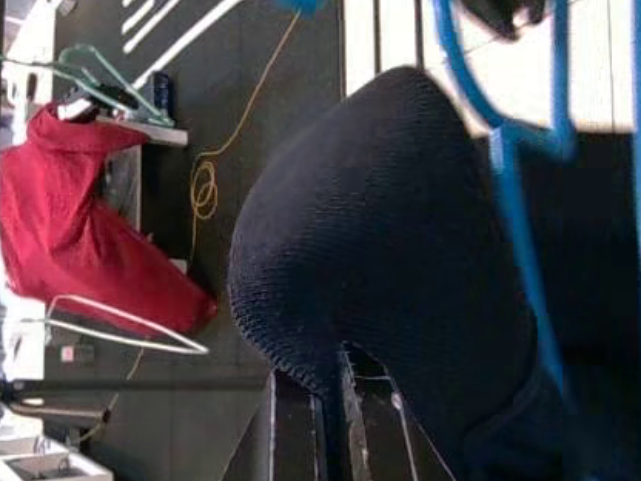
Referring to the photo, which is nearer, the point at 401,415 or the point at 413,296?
the point at 401,415

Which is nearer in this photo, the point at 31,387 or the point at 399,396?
the point at 399,396

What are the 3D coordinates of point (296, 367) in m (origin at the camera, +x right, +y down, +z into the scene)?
(-0.004, 0.019, 0.091)

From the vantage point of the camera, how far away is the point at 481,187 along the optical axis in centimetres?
11.7

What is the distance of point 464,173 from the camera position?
11.5cm

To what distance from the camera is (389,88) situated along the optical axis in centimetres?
12.7

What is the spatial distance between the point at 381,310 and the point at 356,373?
0.02 metres

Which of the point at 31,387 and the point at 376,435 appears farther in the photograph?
the point at 31,387

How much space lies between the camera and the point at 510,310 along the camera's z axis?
12.2cm

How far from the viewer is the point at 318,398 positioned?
0.286 ft

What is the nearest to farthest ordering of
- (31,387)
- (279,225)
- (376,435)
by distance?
(376,435), (279,225), (31,387)

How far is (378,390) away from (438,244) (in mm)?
36

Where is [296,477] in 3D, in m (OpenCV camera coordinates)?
(-0.003, 0.028, 0.073)

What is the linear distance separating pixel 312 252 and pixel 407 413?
32mm

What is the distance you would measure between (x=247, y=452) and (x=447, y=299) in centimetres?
5.1

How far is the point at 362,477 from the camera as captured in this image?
72mm

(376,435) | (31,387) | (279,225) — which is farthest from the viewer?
(31,387)

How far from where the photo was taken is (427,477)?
2.87 inches

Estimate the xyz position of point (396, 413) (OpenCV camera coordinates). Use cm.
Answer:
(1.0, 2.2, 8.0)

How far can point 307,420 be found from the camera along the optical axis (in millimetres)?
82

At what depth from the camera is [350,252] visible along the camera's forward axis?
0.10 metres

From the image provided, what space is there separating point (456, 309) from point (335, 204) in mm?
31
